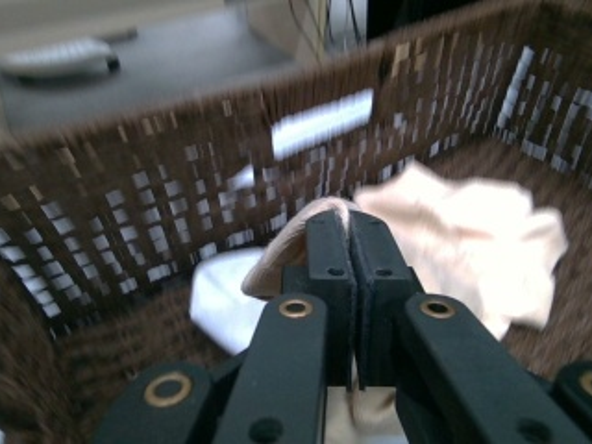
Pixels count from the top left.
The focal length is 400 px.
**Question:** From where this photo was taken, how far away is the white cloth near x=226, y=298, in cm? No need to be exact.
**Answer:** 21 centimetres

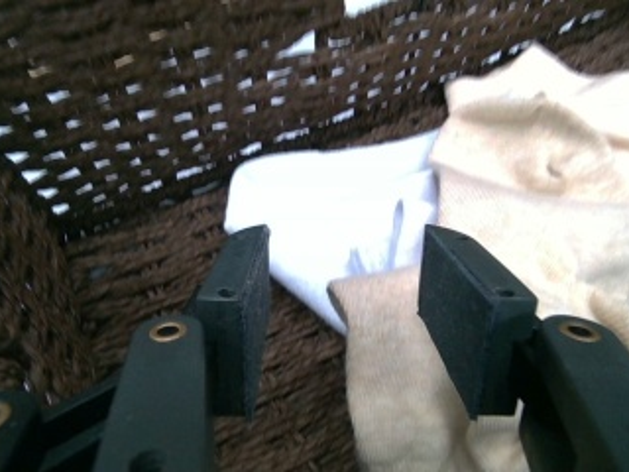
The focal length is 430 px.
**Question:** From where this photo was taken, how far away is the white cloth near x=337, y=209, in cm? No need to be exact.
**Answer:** 18 centimetres

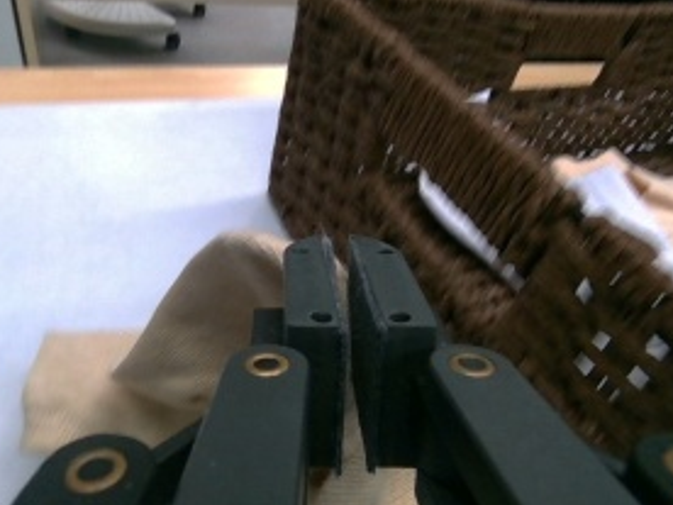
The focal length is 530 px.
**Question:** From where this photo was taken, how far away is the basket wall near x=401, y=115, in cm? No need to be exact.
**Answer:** 19 centimetres

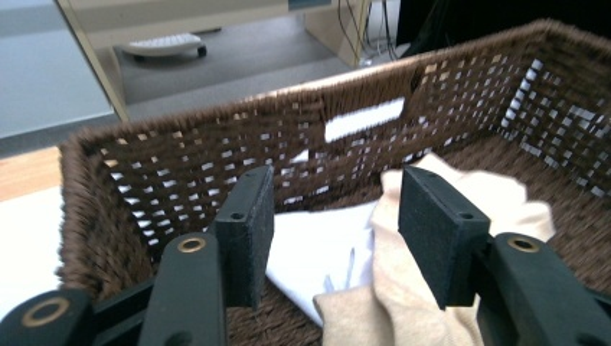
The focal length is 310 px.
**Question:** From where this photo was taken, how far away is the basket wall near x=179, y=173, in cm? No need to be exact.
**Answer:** 20 centimetres

